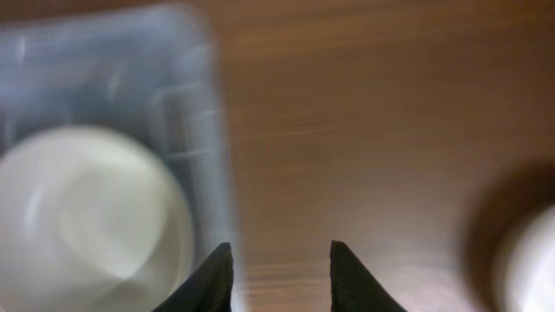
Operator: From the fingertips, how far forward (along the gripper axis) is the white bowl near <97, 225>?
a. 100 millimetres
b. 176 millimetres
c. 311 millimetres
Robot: b
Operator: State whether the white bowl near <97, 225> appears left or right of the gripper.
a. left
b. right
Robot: a
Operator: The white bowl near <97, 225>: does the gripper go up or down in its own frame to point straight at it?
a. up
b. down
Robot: b
